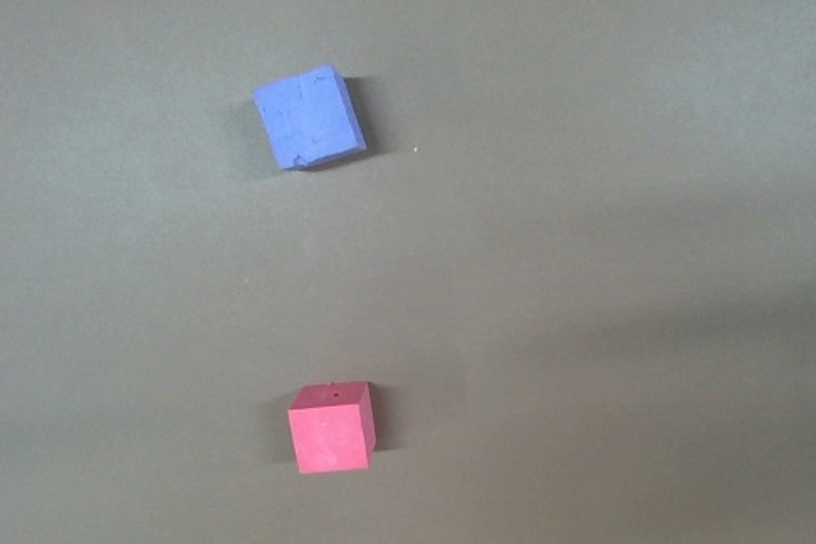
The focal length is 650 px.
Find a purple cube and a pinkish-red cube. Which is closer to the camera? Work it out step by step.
Purple cube: at (309, 120), depth ≈ 47.5 cm
Pinkish-red cube: at (334, 428), depth ≈ 54.4 cm
Compare the depths: 47.5 < 54.4
Answer: purple cube
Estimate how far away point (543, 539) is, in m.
0.650
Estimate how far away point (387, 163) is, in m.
0.540
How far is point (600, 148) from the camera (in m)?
0.545
